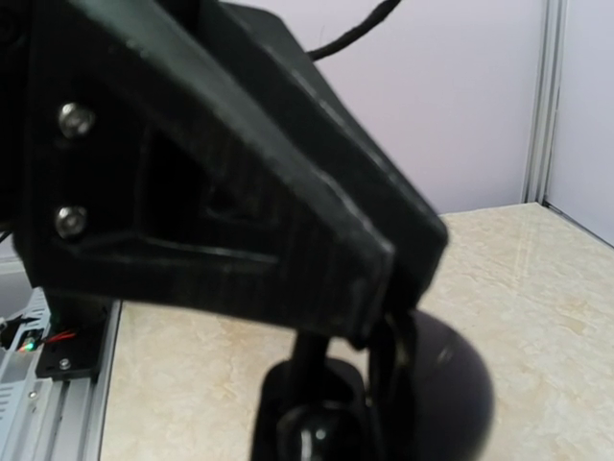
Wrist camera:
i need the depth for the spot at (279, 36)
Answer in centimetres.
10.6 centimetres
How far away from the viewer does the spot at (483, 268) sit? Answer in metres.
0.642 metres
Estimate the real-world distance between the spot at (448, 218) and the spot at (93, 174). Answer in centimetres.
76.1 centimetres
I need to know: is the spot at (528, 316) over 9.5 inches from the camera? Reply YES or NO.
YES
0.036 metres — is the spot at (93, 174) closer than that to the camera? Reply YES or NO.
NO
